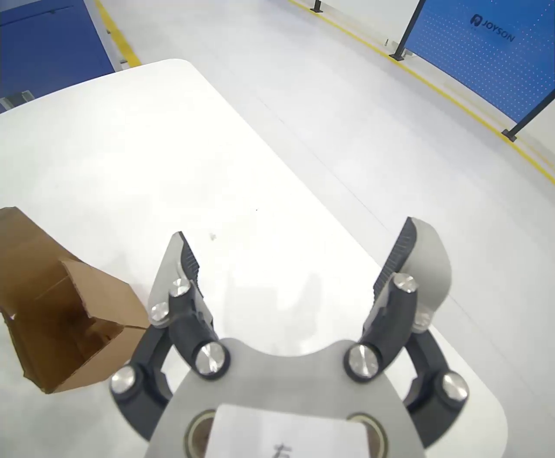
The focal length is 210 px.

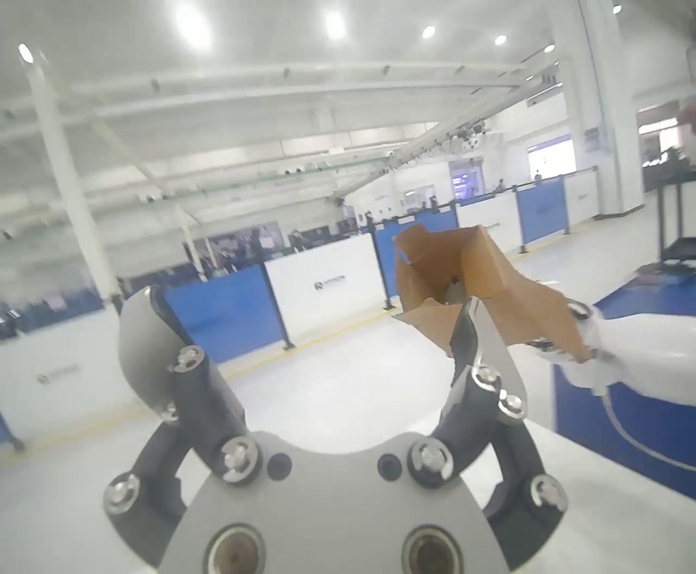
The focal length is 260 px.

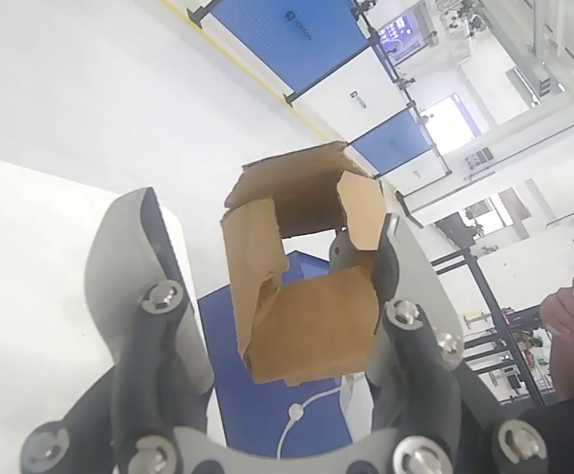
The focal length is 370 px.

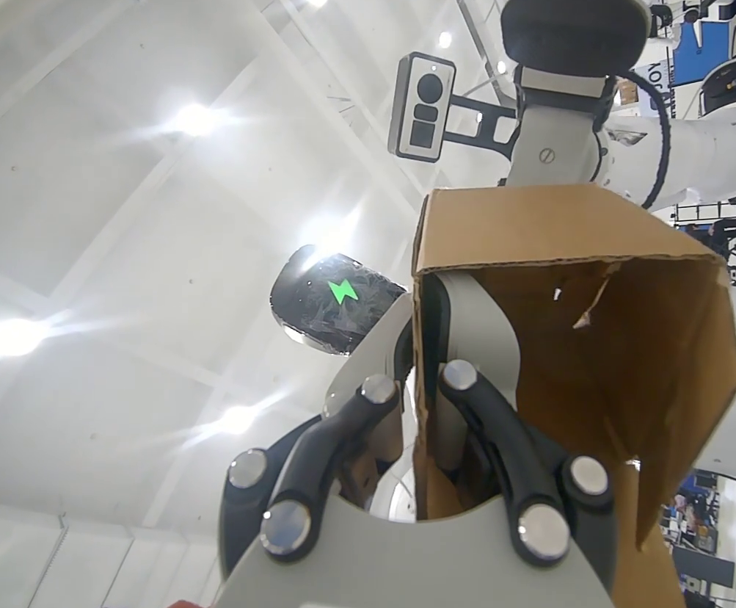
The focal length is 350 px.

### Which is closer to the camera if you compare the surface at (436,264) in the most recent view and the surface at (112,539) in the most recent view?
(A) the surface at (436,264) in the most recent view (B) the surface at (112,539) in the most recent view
A

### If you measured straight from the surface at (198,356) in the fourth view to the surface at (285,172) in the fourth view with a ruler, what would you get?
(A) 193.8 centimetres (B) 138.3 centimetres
A

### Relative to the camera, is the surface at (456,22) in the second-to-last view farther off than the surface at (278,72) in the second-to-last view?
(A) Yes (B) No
A

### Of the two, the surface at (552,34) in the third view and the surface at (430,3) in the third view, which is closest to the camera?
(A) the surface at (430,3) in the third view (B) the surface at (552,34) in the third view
B

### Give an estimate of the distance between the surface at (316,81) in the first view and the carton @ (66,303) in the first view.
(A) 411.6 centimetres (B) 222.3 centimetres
B

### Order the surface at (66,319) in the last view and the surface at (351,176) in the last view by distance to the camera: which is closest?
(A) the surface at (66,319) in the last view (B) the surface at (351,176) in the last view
A

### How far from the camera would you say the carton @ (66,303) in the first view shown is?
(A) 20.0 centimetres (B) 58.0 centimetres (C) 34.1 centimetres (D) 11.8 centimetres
A

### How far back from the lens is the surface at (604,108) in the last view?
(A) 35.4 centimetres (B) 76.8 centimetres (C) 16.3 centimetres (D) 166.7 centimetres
C

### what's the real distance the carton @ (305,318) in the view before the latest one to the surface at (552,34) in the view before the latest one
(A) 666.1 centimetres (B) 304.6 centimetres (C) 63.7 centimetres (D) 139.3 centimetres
A

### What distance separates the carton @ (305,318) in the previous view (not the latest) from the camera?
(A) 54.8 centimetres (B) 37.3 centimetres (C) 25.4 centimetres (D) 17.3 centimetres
D

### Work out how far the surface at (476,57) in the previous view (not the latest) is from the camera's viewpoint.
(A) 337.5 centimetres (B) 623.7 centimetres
B

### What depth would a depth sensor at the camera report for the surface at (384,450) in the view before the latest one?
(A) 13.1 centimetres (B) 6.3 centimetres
B

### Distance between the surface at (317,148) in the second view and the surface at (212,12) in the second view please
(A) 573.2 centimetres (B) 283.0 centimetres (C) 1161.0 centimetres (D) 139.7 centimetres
B

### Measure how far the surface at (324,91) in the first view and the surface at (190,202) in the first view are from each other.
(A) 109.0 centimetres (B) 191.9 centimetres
B

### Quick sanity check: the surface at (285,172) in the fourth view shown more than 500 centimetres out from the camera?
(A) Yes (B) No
B

